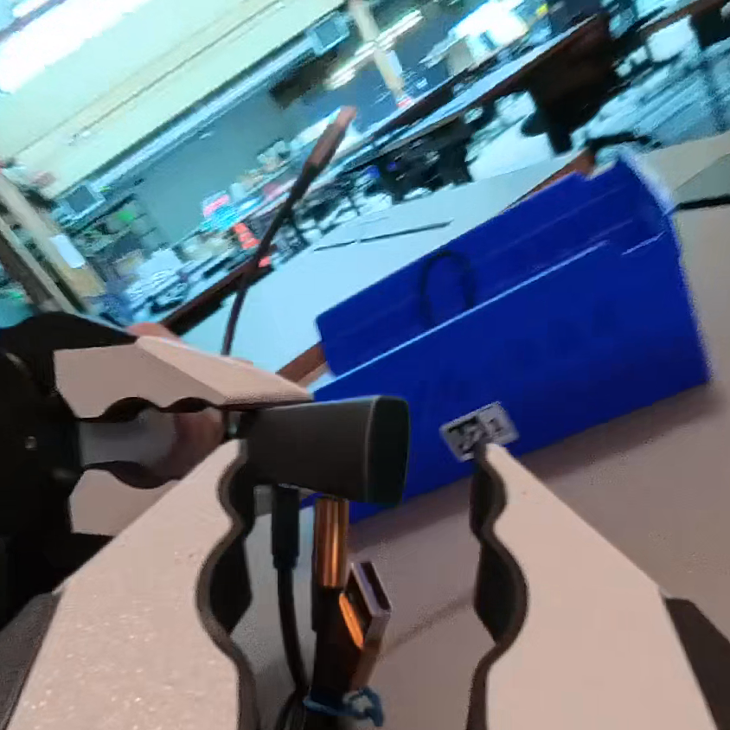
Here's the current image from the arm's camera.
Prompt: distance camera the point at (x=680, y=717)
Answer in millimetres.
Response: 68 millimetres

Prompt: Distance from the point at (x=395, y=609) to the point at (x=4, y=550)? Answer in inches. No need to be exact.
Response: 8 inches

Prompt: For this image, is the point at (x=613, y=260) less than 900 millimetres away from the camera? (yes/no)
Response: yes

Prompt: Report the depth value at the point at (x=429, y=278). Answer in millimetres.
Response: 609 millimetres

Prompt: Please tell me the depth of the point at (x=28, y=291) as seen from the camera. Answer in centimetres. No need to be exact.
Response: 519 centimetres

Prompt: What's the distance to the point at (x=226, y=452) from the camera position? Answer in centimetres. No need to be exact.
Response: 12 centimetres

